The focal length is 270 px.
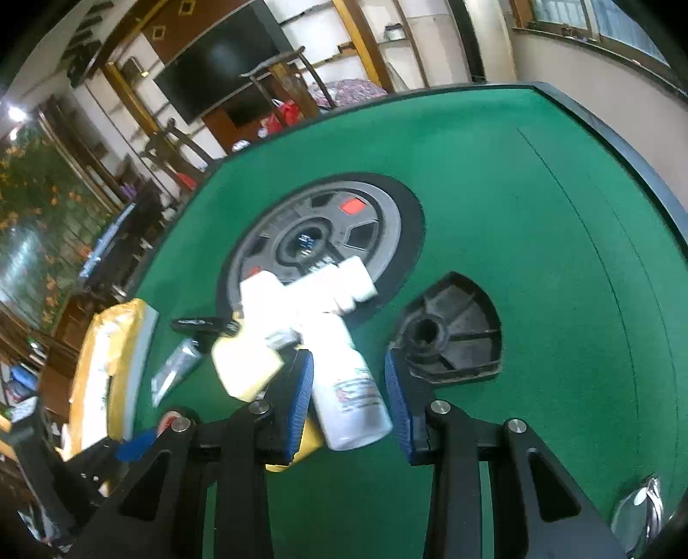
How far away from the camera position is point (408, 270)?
7.41 inches

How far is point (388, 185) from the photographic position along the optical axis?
25.5 centimetres

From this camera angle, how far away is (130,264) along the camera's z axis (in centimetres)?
154.0

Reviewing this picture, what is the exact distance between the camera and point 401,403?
7.8 cm

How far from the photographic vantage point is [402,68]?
1398 mm

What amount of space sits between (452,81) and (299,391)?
2208mm

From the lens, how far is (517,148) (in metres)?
0.220

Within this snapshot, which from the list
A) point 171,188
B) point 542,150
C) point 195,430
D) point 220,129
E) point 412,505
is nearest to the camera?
point 195,430

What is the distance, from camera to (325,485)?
124 mm

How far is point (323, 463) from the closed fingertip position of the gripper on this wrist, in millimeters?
67

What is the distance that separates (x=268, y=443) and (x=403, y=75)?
2.200 meters

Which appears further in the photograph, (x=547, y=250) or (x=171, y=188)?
(x=171, y=188)

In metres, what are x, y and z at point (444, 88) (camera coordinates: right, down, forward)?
(0.194, -0.395, 0.378)

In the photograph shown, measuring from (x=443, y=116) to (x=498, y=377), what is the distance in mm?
371

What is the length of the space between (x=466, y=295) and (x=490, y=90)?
0.481 metres

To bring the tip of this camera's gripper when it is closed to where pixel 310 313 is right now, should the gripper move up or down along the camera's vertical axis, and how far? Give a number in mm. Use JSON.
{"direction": "up", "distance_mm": 23}

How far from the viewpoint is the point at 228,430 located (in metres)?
0.061

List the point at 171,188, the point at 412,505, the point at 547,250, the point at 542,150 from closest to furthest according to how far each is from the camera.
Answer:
the point at 412,505
the point at 547,250
the point at 542,150
the point at 171,188

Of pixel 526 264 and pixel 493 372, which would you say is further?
pixel 526 264

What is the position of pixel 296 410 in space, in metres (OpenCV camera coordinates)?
(-0.015, 0.037, 0.075)

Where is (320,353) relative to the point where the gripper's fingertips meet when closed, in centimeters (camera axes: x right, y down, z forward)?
(-1.4, -0.3, 0.9)

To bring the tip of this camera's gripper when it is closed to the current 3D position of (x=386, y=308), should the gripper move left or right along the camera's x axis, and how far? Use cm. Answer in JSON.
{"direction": "right", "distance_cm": 2.7}

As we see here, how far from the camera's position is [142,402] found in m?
0.222

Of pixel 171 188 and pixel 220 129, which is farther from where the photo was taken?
pixel 171 188

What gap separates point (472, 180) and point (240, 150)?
2.049 feet

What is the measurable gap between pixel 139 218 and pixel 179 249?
148.8cm

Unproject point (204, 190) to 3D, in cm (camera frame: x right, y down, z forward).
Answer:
(-33.5, -24.1, 53.5)
